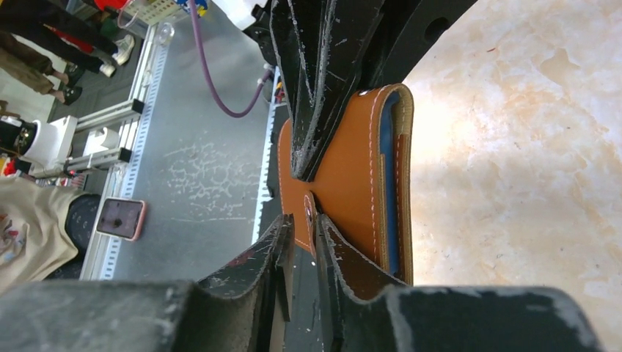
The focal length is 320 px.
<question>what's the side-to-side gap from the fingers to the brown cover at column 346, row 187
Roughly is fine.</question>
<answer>Right by 17 mm</answer>
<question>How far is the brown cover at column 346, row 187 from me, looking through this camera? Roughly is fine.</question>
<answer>Roughly 117 mm</answer>
